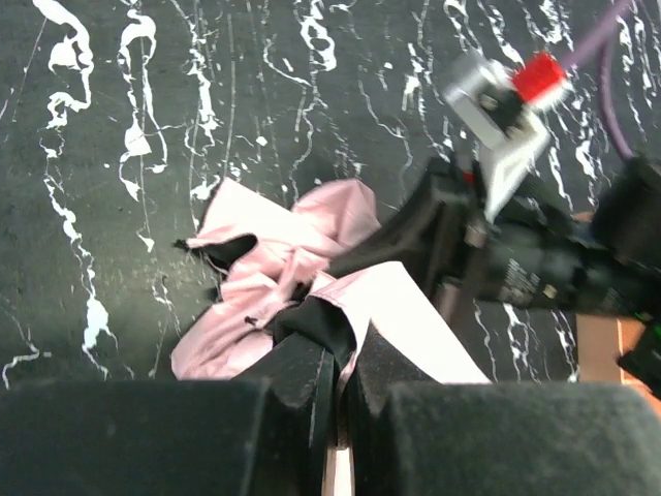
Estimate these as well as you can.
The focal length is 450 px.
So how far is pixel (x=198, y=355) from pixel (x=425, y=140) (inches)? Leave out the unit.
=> 9.8
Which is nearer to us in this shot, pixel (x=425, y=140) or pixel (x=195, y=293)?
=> pixel (x=195, y=293)
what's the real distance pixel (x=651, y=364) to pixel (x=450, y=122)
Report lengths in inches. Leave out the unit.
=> 9.8
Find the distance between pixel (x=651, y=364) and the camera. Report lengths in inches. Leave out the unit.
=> 8.8
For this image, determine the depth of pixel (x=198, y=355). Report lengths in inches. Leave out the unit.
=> 10.3
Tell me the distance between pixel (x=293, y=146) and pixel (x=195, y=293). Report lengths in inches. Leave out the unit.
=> 4.9
